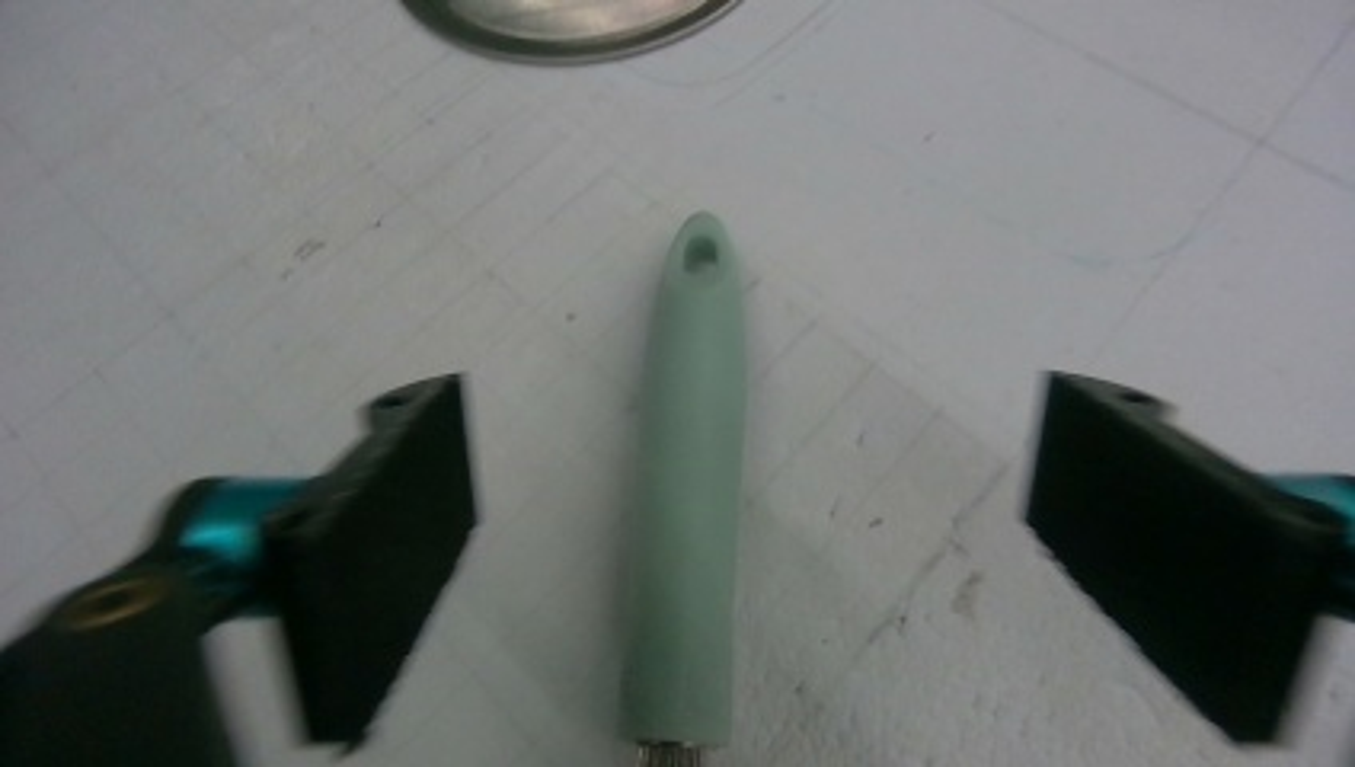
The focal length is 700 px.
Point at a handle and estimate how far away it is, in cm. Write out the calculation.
Location: (688, 480)
Opposite edges: (631, 486), (740, 492)
Span in pixels = sqrt((740 - 631)^2 + (492 - 486)^2) = 109 px
Actual span ≈ 2.5 cm
Distance = focal length * actual span / span in pixels = 700 * 2.5 / 109 = 16.1 cm
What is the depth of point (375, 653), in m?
0.073
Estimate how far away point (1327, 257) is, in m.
0.183
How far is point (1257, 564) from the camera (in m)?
0.066
